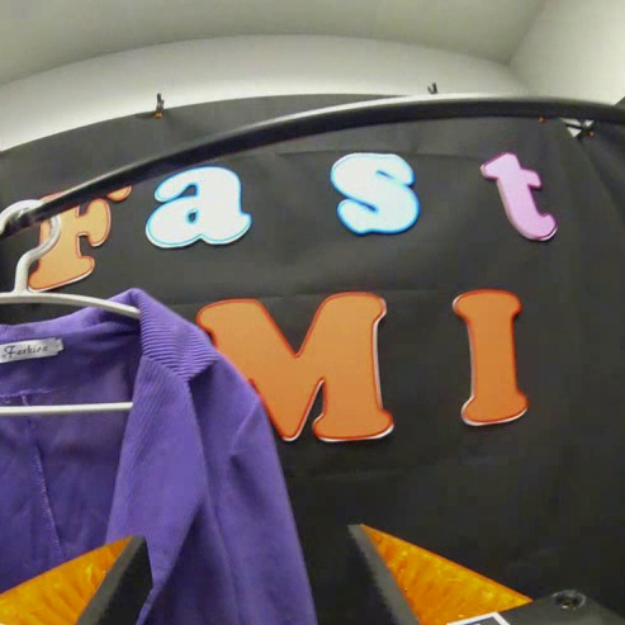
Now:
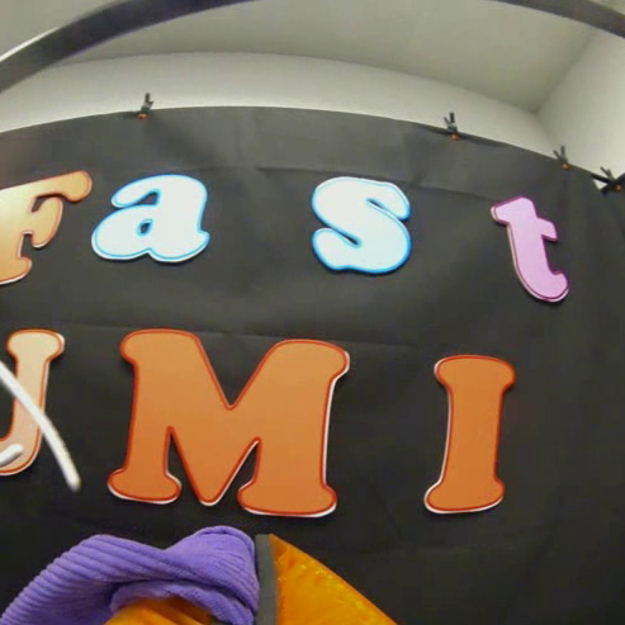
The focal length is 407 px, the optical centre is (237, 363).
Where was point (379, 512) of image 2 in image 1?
[428, 428]
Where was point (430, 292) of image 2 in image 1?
[441, 242]
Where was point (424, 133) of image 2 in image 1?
[412, 106]
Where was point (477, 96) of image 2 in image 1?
[450, 55]
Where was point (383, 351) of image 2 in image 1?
[410, 295]
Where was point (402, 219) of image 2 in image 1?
[408, 185]
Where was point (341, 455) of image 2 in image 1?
[391, 384]
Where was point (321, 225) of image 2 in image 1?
[342, 197]
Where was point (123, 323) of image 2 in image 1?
[193, 300]
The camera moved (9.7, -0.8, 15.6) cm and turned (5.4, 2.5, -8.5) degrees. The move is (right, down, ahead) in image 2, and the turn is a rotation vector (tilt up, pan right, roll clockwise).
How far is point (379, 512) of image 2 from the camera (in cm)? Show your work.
Same point in image 1: (428, 428)
Lens distortion: too large to triangulate
Depth ≈ 63.4 cm
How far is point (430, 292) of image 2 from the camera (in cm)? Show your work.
Same point in image 1: (441, 242)
Lens distortion: too large to triangulate
Depth ≈ 72.3 cm
